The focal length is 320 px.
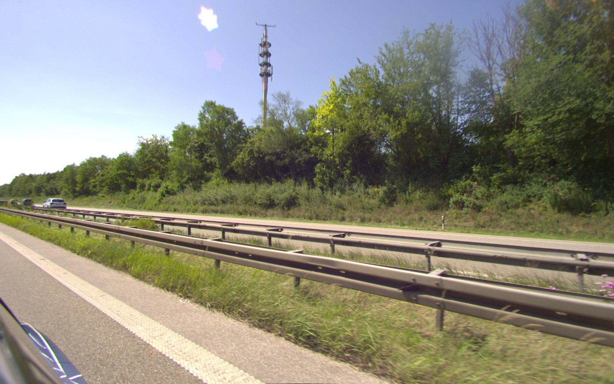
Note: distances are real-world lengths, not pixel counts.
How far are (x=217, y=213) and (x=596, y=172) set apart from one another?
3860 cm

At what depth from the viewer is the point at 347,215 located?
3016 centimetres

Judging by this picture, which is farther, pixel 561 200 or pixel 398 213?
pixel 398 213

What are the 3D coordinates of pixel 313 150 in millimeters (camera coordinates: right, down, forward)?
(1420, -4989, 41021)

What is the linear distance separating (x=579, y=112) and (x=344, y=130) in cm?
2109

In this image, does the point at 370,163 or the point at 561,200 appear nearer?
the point at 561,200

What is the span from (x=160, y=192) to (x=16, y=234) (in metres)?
47.2

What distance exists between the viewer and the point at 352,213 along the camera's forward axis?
29939mm

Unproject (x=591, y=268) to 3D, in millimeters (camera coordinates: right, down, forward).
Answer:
(3662, 952, 4044)

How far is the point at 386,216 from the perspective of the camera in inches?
1093

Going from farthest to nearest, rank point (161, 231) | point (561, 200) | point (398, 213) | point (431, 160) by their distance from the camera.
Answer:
point (431, 160) > point (398, 213) > point (561, 200) > point (161, 231)

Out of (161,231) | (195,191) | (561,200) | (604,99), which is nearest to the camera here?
(161,231)

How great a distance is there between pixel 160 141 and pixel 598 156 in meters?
79.0

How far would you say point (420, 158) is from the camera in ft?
105

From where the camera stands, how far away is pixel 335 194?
35.0m

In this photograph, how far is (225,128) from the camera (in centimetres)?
5115

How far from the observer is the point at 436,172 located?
96.7 feet

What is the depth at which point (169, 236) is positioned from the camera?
1191 centimetres

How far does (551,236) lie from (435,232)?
6.01 m

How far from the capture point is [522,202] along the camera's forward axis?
22.5 m

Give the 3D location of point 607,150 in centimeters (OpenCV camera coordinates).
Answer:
(1915, -247, 2001)

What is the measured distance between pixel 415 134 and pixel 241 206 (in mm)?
22501
